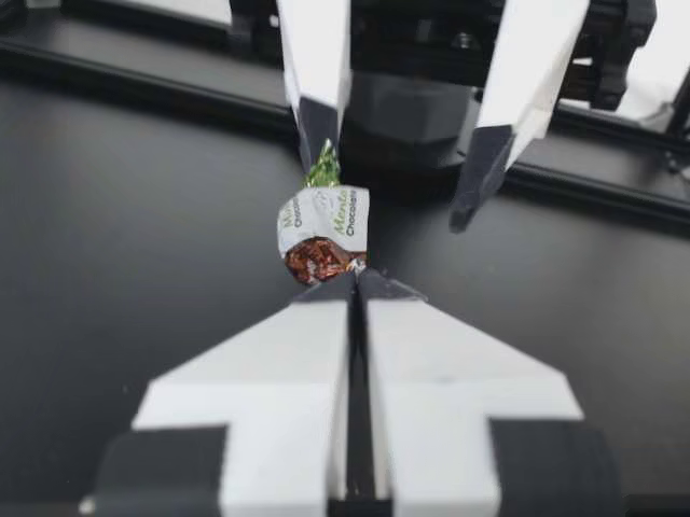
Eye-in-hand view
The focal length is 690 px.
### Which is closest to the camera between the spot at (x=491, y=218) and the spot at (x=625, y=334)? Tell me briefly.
The spot at (x=625, y=334) is closer to the camera.

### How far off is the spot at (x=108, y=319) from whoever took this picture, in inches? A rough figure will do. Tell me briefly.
Around 16 inches.

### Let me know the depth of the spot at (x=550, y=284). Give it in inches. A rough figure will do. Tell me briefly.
21 inches, roughly.

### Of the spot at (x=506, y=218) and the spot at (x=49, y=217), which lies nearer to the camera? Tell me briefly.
The closer one is the spot at (x=49, y=217).

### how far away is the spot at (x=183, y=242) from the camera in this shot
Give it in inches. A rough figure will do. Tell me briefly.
The camera is 19 inches from the spot at (x=183, y=242).

